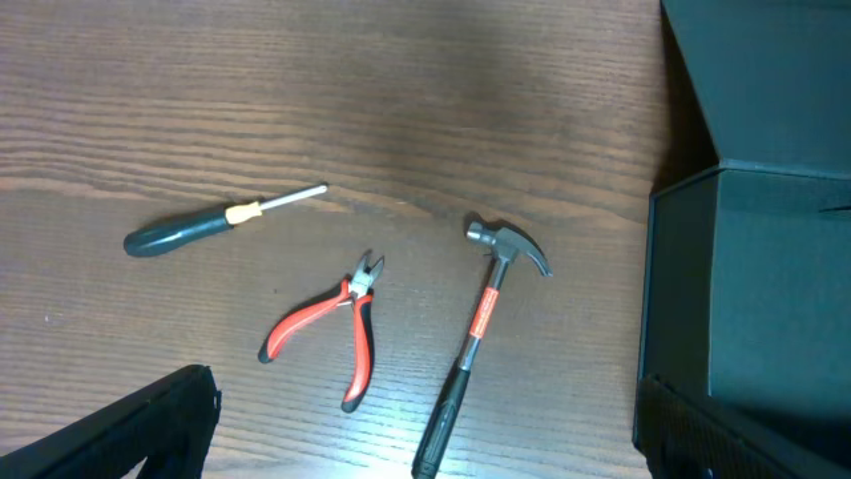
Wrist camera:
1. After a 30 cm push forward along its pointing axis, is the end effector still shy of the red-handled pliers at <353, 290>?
No.
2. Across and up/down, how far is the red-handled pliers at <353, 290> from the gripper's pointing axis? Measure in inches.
In gripper coordinates, pointing the fingers straight at the red-handled pliers at <353, 290> calls for a shift of 2.1 in left and 3.8 in down.
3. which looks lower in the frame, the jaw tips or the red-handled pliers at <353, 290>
The jaw tips are lower in the frame.
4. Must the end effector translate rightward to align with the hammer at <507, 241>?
Yes.
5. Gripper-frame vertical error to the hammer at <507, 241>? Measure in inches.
The up/down move of the end effector in its own frame that lines it up with the hammer at <507, 241> is 2.5 in down.
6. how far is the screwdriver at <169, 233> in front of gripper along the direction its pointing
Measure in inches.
Something like 8.1 in.
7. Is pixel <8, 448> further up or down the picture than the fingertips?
Pixel <8, 448> is further down in the picture.
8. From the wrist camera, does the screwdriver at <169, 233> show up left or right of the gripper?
It's left for the screwdriver at <169, 233>.
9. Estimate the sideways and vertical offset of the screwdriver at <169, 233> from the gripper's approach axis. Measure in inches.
In the gripper's own frame, pointing the fingers straight at the screwdriver at <169, 233> calls for a shift of 7.3 in left and 2.3 in down.
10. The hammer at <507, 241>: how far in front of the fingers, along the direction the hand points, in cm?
20.6 cm ahead.
